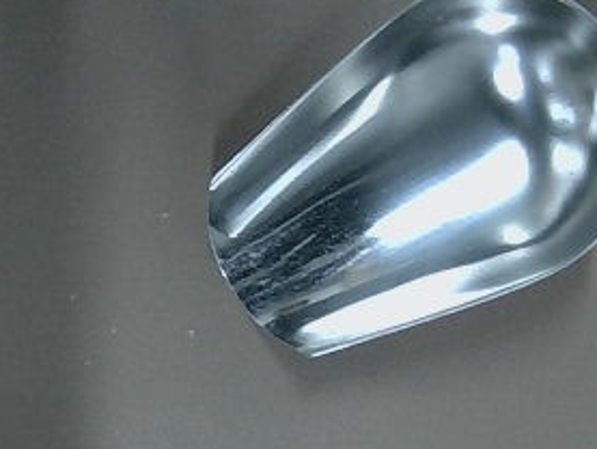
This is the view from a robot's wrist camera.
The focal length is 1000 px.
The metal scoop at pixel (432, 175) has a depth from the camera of 33.6 centimetres.
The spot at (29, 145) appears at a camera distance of 35.6 centimetres.
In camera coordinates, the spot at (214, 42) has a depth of 36.1 centimetres.
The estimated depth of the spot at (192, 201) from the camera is 35.9 centimetres.
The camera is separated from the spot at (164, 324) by 35.7 centimetres.
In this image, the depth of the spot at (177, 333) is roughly 35.7 centimetres.
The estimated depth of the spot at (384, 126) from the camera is 33.5 centimetres.
